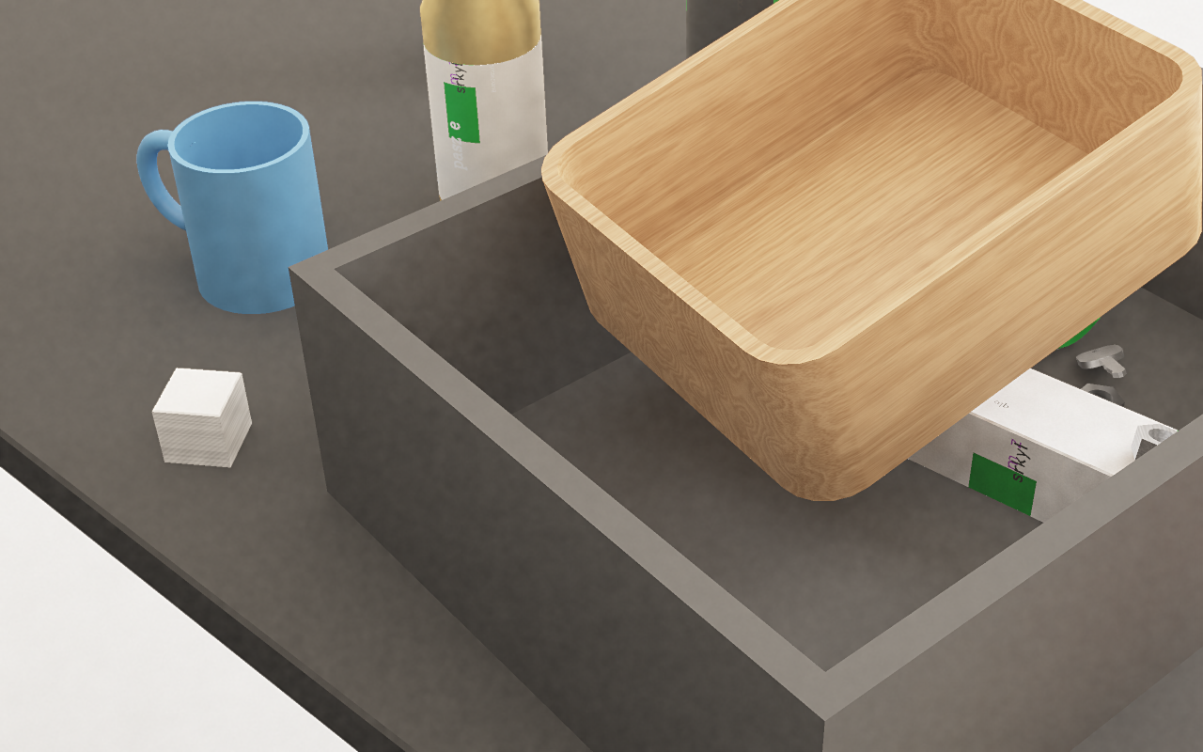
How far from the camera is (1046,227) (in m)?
0.61

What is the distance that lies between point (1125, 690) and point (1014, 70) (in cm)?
26.6

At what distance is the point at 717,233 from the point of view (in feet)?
2.43

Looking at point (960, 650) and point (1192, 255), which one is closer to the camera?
point (960, 650)

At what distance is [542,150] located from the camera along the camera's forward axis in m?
0.88

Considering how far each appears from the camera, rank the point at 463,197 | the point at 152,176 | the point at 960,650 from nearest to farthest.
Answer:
1. the point at 960,650
2. the point at 463,197
3. the point at 152,176

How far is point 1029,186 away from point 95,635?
56.57 inches

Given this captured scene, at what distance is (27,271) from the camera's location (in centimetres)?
88.7

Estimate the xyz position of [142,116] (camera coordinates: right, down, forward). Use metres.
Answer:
(-0.273, -0.155, 1.011)

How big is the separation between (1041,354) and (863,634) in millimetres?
129

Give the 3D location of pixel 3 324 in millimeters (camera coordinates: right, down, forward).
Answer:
(-299, -26, 850)

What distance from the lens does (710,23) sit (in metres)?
0.85

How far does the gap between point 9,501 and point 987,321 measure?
169.2 cm

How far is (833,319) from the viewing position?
688 mm

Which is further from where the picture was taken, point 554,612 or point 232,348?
point 232,348

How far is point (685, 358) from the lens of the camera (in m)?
0.65

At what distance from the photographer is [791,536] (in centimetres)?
71.1
